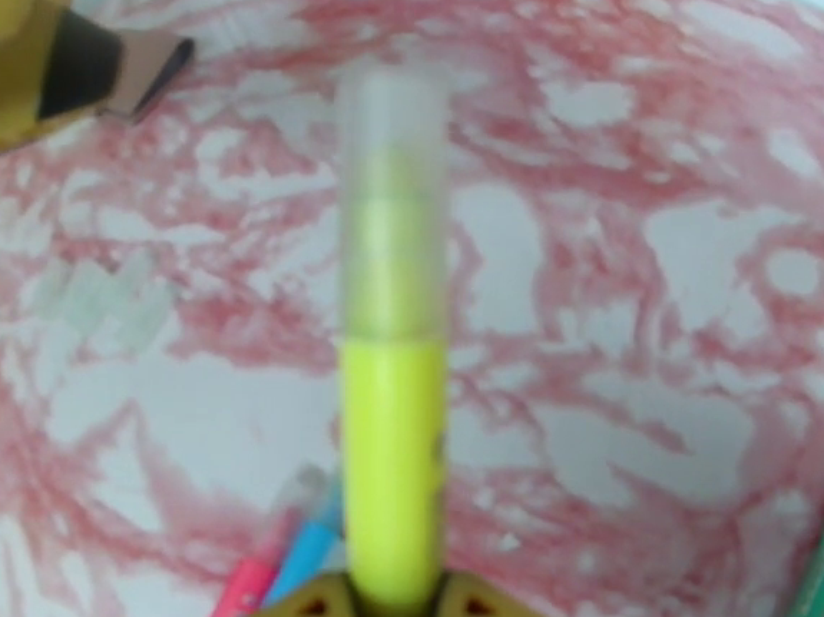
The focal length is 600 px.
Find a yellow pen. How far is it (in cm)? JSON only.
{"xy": [394, 110], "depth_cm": 7.2}
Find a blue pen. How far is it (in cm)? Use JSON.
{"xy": [320, 534], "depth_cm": 21.1}
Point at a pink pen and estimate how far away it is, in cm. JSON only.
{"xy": [303, 491], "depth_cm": 23.0}
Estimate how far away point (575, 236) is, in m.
0.253
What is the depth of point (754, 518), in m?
0.186
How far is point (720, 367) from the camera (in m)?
0.214
